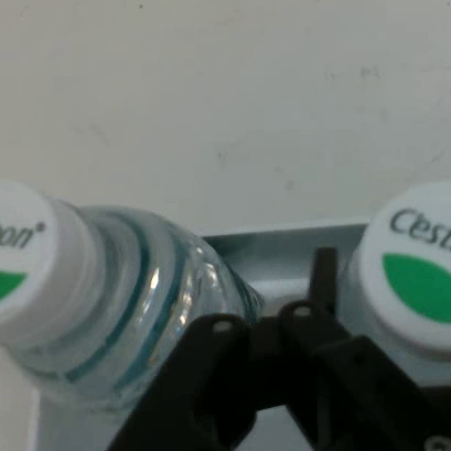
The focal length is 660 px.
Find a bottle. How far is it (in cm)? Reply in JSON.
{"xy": [88, 293], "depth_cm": 14.3}
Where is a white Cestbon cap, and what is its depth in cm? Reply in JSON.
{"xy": [448, 274], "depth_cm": 14.5}
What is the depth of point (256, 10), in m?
0.368
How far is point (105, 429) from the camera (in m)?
0.280
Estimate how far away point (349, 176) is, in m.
0.329
